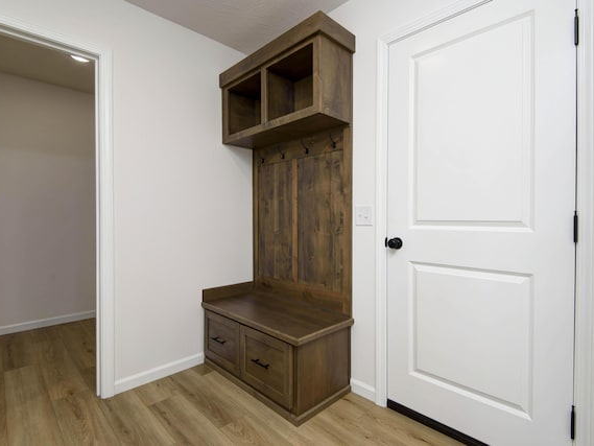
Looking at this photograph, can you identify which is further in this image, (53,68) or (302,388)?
(53,68)

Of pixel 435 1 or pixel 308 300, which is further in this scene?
pixel 308 300

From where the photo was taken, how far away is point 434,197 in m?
1.61

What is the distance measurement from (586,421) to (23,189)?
440 centimetres

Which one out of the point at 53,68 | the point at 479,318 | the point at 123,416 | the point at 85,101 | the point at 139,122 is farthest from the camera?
the point at 85,101

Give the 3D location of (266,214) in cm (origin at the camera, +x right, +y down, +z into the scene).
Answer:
(-24, -7, 261)

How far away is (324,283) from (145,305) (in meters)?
1.20

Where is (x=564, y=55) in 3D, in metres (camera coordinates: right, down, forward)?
(1.06, -0.66, 1.23)

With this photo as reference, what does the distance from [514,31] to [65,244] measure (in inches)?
161

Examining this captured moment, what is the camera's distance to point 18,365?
2402mm

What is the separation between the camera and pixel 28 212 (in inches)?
126

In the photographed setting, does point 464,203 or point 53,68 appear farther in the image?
point 53,68

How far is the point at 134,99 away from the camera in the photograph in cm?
209

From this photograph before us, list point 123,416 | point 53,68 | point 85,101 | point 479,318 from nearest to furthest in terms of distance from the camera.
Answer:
point 479,318 < point 123,416 < point 53,68 < point 85,101

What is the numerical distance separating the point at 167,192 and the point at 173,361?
1193 mm

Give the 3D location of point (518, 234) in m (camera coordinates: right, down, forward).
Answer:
(0.96, 0.05, 1.35)

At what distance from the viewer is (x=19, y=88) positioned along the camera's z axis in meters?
3.13

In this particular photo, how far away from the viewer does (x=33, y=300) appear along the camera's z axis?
10.6 feet

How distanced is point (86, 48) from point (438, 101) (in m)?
2.02

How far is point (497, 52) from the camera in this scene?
140cm

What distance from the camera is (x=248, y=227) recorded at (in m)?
2.73

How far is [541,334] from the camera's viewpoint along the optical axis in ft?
4.24

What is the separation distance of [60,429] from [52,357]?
1.11m
